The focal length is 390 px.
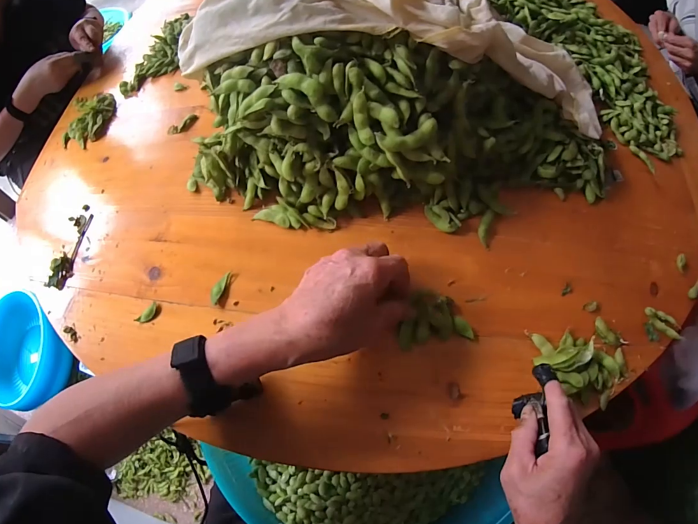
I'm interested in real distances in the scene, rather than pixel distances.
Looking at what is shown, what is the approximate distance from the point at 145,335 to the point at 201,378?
15.7cm

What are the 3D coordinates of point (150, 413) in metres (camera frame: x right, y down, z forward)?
(-0.138, 0.104, 0.232)

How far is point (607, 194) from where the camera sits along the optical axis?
403 mm

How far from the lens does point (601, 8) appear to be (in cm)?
58.0

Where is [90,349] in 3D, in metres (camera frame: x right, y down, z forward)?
(-0.287, 0.094, 0.357)

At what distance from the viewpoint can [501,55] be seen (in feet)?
1.095

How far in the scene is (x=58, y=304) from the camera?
380 mm

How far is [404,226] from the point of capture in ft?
1.301

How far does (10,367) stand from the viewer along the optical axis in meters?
0.940

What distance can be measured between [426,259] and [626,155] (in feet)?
1.138

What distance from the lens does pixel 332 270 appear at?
0.976ft

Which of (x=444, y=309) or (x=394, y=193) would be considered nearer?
(x=444, y=309)

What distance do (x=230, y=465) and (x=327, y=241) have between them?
11.09 inches

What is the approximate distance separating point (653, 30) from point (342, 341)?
923 millimetres

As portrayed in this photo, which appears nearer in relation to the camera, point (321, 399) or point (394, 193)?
point (321, 399)

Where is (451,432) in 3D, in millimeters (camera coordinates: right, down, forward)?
(92, 150, 317)

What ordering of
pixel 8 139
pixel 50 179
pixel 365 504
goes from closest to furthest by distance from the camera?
pixel 365 504 < pixel 50 179 < pixel 8 139

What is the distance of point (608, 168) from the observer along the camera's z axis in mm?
415

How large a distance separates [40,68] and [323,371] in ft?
2.385

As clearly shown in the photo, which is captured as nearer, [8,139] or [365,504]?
[365,504]

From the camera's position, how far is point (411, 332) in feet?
1.150

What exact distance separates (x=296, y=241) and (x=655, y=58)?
32.62 inches

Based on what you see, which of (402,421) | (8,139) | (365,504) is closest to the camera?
(402,421)
